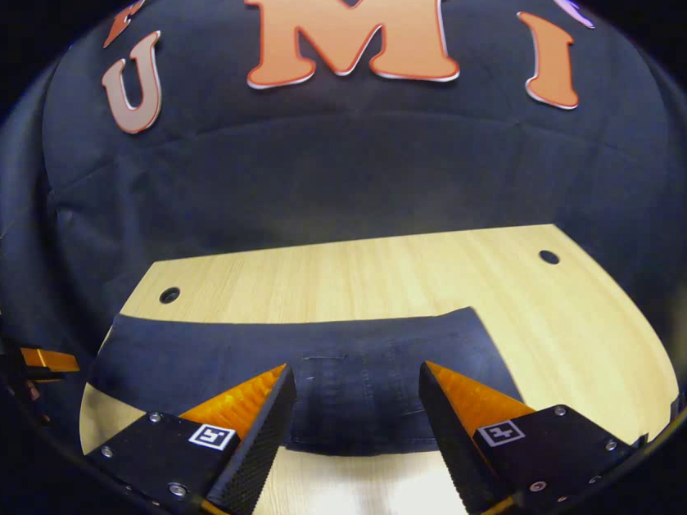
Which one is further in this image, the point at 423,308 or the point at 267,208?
the point at 267,208

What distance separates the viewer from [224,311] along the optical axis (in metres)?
0.457

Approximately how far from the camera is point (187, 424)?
0.223ft

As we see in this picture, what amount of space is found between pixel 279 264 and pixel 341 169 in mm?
267

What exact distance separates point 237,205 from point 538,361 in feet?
2.169

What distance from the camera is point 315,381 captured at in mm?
301

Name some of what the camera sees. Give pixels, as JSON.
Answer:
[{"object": "pale wood-grain table", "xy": [586, 342]}]

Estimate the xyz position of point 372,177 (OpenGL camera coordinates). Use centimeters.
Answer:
(5.7, 17.8, -49.1)

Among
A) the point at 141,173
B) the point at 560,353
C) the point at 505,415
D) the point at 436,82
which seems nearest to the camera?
the point at 505,415

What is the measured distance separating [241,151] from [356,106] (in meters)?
0.235

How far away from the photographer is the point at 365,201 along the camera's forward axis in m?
0.534

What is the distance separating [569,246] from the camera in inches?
19.98

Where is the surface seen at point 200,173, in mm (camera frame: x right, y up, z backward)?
(-308, 204, -480)

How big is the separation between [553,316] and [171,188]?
2.782ft

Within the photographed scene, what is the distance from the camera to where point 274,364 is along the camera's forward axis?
0.334 meters

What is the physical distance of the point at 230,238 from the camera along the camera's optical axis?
0.608m

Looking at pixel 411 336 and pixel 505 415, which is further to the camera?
pixel 411 336

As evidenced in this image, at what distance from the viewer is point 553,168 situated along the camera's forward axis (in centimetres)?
44.7
